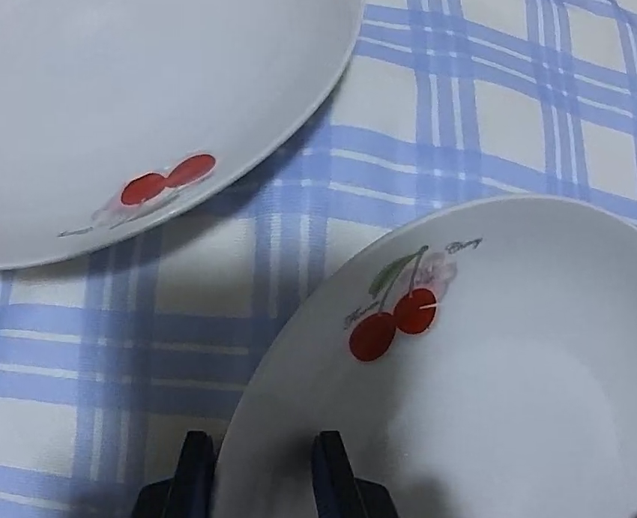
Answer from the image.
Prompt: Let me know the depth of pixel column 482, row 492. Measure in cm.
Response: Depth: 12.8cm.

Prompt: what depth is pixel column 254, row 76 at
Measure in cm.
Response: Its depth is about 13.9cm.

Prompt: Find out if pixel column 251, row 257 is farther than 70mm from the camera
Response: Yes.

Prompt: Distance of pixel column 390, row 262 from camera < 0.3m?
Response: Yes.

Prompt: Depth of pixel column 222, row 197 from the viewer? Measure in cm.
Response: Pixel column 222, row 197 sits about 13.0cm away.

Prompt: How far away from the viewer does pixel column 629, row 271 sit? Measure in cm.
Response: 12.4cm or so.

